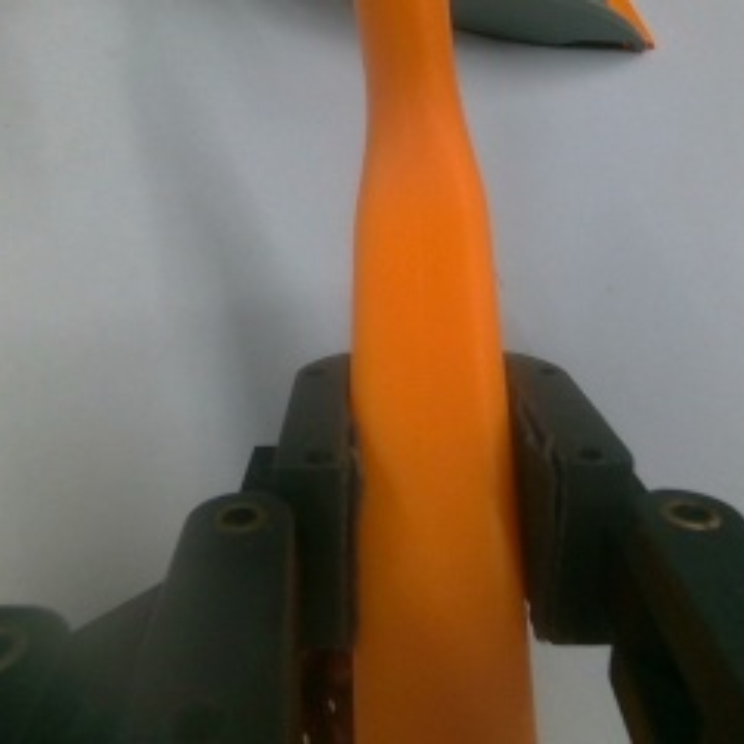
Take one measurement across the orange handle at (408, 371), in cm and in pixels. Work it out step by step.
True size ≈ 2.0 cm
Endpoints: (351, 372), (500, 371)
Apparent size = √((500 − 351)² + (372 − 371)²) = 149 px
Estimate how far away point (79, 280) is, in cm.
17.5
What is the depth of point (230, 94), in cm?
21.6
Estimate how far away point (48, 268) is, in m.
0.18
